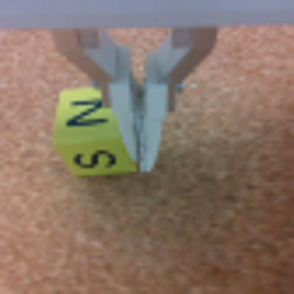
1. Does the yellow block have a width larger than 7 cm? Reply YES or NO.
NO.
